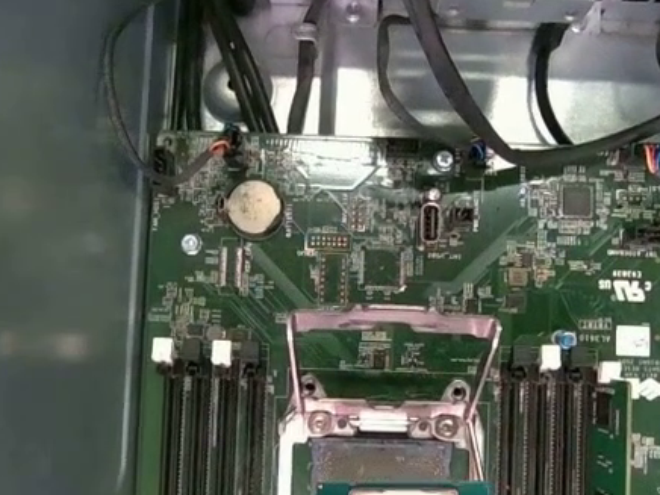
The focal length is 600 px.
- If you number the objects in this photo along a horizontal line so that the round silver battery seen at (253, 209) gets a smaller number than the open socket, do you start counting from the right or left?
- Left.
- Starting at the middle of the photo, does the path to the motherboard seen at (598, 245) head towards or away from the left border?
- Away from.
- Cutting a strip off one side of this photo to lose the round silver battery seen at (253, 209) but keep the open socket, which side should I cut, left or right?
- Left.
